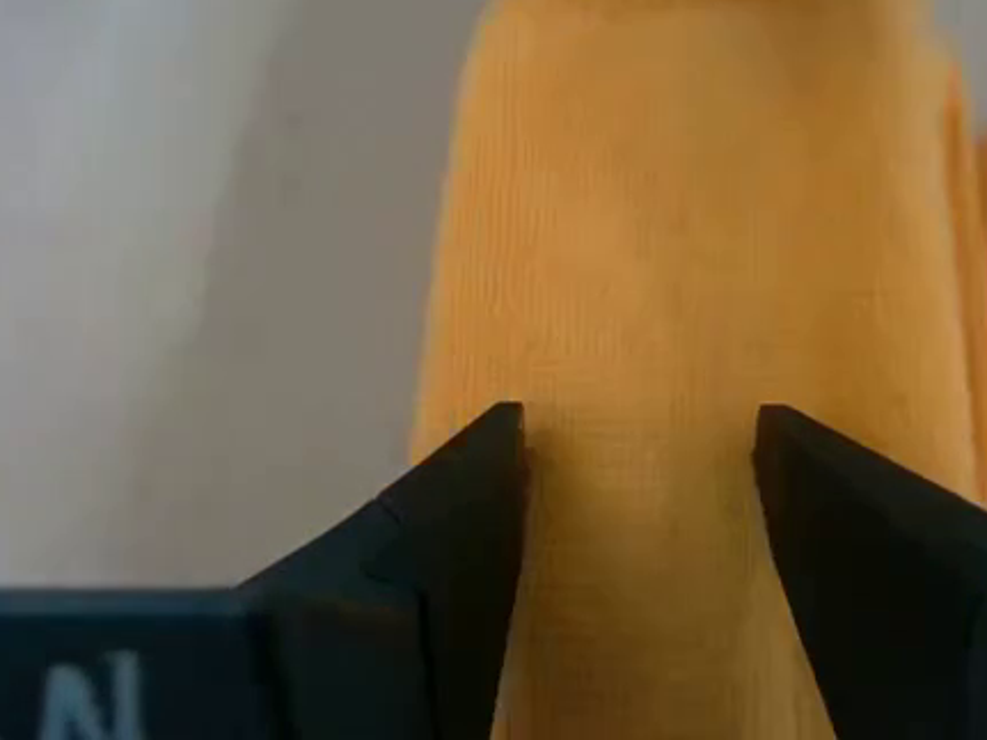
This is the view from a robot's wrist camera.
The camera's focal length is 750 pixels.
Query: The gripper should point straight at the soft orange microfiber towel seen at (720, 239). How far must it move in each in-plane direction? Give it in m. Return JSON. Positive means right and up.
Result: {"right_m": 0.02, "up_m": 0.03}
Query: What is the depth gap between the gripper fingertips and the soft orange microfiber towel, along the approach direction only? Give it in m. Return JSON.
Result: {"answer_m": 0.02}
